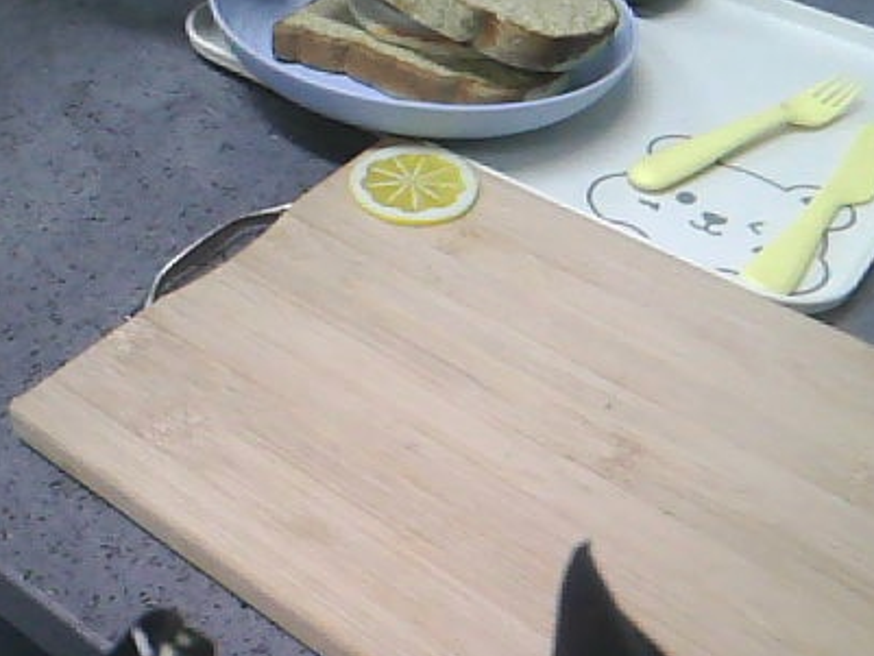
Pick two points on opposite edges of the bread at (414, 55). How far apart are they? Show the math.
Real span ≈ 13.8 cm
Endpoints: (286, 15), (540, 95)
Span in pixels = √((540 − 286)² + (95 − 15)²) = 266 px
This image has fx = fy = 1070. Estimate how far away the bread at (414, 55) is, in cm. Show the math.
Distance = focal length × real span / span in pixels = 1070 × 13.8 / 266 = 55.5 cm
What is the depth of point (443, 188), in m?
0.483
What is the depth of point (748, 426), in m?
0.394
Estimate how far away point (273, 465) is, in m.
0.373
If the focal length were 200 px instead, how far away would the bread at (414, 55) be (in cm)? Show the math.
Distance = focal length × real span / span in pixels = 200 × 13.8 / 266 = 10.4 cm
